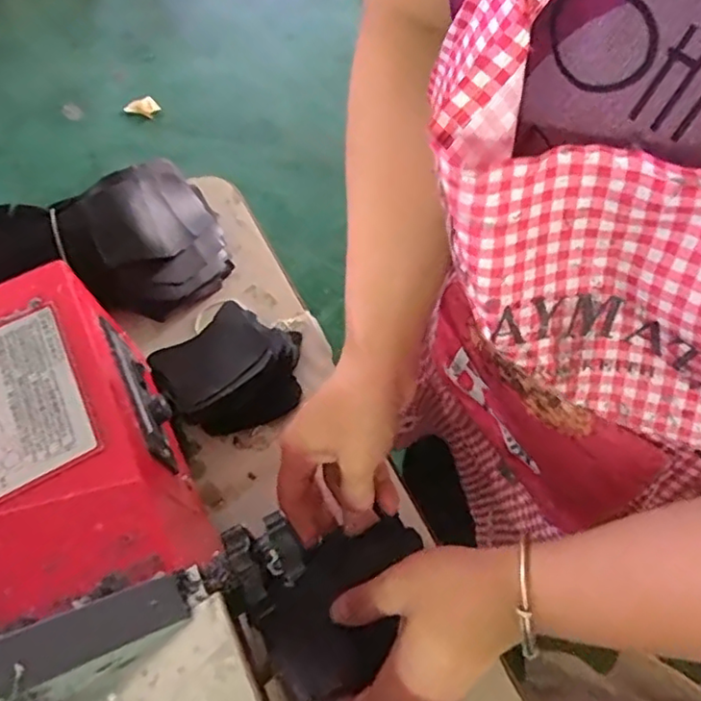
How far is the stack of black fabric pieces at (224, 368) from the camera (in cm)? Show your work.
Endpoints: (147, 358), (299, 358)
Real span ~ 13.4 cm
Span in the image = 299 - 147 = 152 px
Focal length ~ 620 px
Depth = focal length * real span / span in the image = 620 * 13.4 / 152 = 54.7 cm
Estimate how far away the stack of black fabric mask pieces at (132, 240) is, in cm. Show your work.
Endpoints: (105, 176), (181, 309)
Real span ~ 14.4 cm
Span in the image = sqrt((181 - 105)**2 + (309 - 176)**2) = 153 px
Depth = focal length * real span / span in the image = 620 * 14.4 / 153 = 58.4 cm
